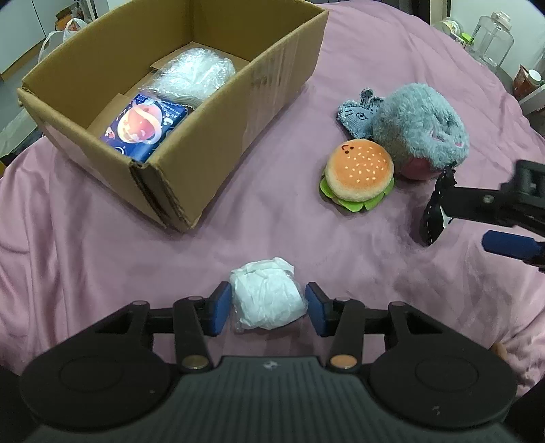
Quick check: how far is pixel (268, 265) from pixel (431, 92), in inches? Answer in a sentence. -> In the real scene, pixel (268, 265) and pixel (431, 92) are separated by 7.1 in, point to point.
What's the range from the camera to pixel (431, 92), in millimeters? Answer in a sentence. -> Looking through the camera, pixel (431, 92) is about 148 mm away.
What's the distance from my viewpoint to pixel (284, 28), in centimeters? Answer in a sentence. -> Pixel (284, 28) sits 17.6 cm from the camera.
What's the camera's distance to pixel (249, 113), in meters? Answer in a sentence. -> From the viewpoint of this photo, pixel (249, 113) is 0.139 m away.
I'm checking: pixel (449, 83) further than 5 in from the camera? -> Yes
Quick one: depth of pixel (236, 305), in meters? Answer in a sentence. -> Measured from the camera, pixel (236, 305) is 0.136 m away.
